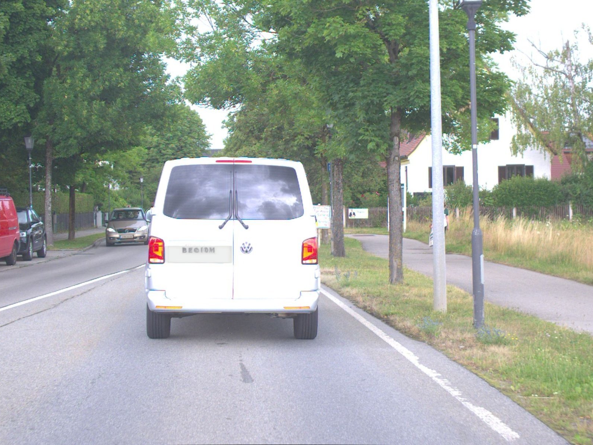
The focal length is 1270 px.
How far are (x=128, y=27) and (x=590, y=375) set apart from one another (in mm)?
35905

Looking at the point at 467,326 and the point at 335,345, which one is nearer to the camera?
the point at 335,345

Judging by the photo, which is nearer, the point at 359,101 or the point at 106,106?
the point at 359,101

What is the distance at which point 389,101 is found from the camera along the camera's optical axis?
2098cm

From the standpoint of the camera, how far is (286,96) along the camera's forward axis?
102 feet

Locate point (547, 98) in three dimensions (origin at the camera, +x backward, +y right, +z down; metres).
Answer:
(-64.21, 12.67, -6.22)

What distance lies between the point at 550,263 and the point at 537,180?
3680 centimetres

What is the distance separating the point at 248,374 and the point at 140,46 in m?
35.6

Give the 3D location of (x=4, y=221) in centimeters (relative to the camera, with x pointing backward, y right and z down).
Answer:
(-3145, -727, -1)

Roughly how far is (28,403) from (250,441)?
221cm

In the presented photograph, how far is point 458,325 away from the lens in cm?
1484

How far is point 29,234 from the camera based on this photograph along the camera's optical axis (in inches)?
1355

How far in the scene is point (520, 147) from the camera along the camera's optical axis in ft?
239

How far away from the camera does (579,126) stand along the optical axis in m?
66.5

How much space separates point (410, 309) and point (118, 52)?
30.1 metres

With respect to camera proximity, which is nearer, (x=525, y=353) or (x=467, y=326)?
(x=525, y=353)

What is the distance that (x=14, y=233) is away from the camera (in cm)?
3247

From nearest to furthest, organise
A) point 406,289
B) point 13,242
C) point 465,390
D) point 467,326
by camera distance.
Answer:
point 465,390, point 467,326, point 406,289, point 13,242

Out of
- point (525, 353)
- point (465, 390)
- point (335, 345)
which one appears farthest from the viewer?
point (335, 345)

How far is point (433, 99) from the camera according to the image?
67.2ft

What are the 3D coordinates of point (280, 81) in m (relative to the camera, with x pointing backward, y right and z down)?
(-33.97, -0.43, -3.74)

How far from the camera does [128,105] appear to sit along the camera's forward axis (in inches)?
1793

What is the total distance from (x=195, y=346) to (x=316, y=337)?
1268 millimetres
